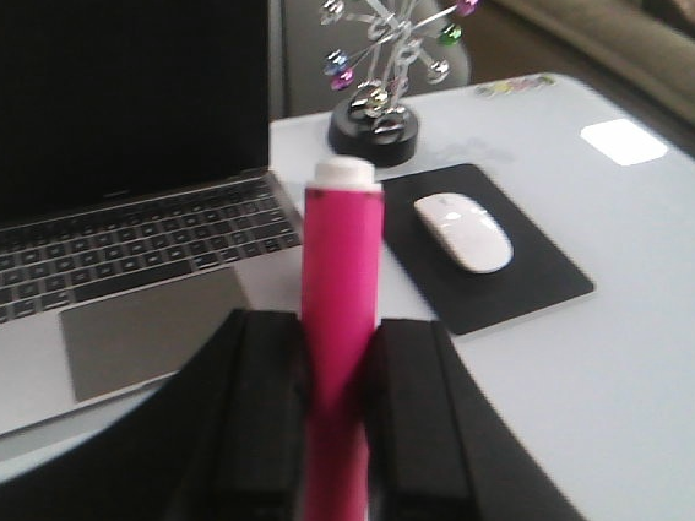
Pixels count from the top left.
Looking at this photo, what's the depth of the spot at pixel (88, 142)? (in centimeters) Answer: 52.3 centimetres
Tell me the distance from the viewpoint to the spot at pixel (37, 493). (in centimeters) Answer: 6.5 centimetres
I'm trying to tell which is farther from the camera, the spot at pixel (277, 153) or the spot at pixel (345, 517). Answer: the spot at pixel (277, 153)
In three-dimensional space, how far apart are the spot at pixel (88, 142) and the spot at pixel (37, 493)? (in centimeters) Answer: 51.3 centimetres
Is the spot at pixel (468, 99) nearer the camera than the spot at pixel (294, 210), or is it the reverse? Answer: the spot at pixel (294, 210)
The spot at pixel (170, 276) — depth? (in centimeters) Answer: 50.2 centimetres
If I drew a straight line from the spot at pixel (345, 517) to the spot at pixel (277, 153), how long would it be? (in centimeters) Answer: 57.5 centimetres
